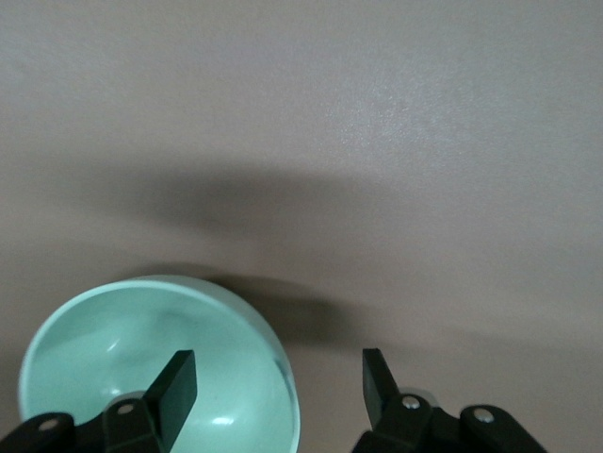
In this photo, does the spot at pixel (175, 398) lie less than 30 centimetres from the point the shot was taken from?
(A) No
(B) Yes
B
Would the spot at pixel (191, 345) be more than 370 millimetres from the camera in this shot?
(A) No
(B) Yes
A
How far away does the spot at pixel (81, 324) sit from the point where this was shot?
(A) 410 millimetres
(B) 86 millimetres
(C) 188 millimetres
C
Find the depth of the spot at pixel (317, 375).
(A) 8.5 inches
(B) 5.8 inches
A
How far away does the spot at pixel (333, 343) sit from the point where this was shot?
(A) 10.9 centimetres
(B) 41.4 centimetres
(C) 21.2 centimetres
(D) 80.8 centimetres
C
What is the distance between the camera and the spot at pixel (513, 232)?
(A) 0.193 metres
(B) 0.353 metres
A
